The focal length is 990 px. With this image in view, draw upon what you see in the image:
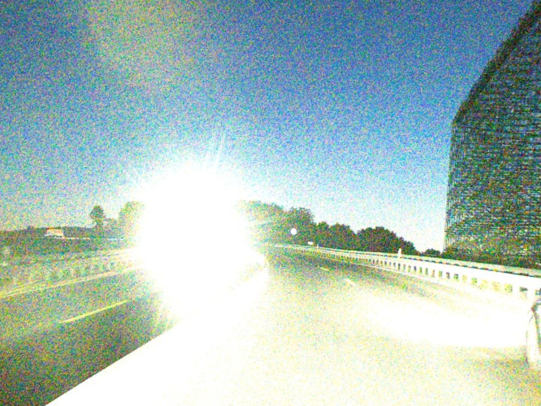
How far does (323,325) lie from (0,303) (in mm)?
9737

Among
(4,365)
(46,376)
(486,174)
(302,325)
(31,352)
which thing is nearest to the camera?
(46,376)

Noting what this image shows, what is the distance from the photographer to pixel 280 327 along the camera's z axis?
17.8 meters

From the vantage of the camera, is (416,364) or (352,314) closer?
(416,364)

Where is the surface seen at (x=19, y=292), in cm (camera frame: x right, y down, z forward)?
(-705, 242, 2841)

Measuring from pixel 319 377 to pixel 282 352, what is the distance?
8.59ft

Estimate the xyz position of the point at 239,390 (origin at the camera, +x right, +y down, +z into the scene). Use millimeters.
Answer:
(-311, 1844, 10184)

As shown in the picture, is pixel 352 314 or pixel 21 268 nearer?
pixel 352 314

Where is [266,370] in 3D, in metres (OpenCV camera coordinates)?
(-0.04, 1.91, 11.86)

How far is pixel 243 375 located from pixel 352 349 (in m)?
3.11

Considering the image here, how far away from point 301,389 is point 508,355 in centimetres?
461

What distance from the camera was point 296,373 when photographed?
11.5 m

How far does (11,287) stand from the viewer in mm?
29082

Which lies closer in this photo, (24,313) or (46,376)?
(46,376)

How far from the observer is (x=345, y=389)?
10.3m

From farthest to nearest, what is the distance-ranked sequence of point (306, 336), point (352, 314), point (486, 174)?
point (486, 174) → point (352, 314) → point (306, 336)

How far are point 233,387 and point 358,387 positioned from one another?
1.32 m

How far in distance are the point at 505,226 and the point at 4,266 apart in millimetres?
45429

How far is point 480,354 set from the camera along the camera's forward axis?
13565 millimetres

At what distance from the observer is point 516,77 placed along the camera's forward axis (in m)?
65.7

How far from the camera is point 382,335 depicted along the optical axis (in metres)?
16.2

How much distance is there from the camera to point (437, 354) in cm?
1383

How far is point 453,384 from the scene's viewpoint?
10762 millimetres
